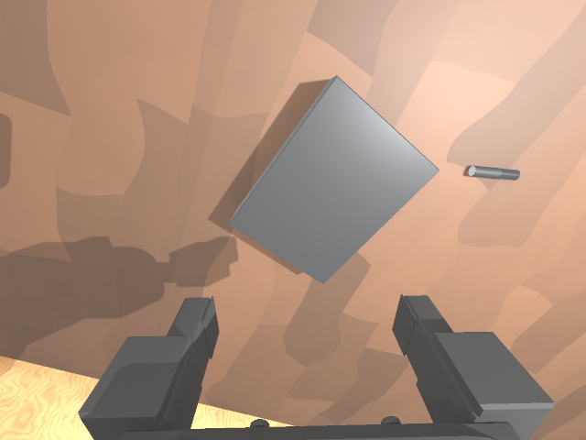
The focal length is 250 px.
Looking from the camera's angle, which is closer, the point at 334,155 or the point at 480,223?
the point at 334,155

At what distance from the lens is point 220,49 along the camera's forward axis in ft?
0.69

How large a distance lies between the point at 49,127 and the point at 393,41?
317 mm

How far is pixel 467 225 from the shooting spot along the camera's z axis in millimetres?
278

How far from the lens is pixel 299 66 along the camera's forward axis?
0.22m

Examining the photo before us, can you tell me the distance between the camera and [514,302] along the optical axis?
0.32 m

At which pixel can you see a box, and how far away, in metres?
(331, 184), 0.220 metres

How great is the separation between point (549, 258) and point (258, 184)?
34.6 centimetres

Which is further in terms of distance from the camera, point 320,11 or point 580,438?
point 580,438

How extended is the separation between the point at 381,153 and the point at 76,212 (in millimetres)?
317

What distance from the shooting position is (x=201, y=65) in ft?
0.71

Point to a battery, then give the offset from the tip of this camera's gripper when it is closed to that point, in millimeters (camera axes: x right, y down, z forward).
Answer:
(493, 172), offset (185, -91, 118)

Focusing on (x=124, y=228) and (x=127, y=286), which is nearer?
(x=124, y=228)

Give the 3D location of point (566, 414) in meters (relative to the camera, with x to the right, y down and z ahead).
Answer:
(0.460, 0.328, 0.429)

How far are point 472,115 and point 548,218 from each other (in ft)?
0.50

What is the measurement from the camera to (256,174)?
0.26 m

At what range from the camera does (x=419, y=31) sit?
205 millimetres

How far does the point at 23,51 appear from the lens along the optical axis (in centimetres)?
21.3

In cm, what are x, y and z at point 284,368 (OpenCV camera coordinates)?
(-1.3, 22.4, 38.4)
